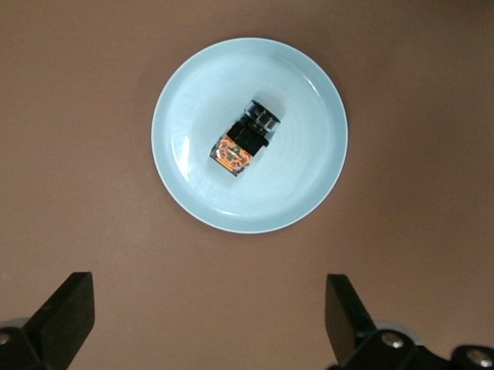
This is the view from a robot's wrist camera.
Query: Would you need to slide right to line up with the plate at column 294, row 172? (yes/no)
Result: yes
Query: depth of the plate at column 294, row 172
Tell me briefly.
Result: That's 39.3 cm.
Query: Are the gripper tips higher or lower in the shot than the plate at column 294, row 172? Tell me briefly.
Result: The gripper tips are lower in the shot.
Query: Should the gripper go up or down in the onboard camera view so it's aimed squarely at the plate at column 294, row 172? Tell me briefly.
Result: Go up to aim at the plate at column 294, row 172.
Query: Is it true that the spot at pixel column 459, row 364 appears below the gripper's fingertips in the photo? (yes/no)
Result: Yes.
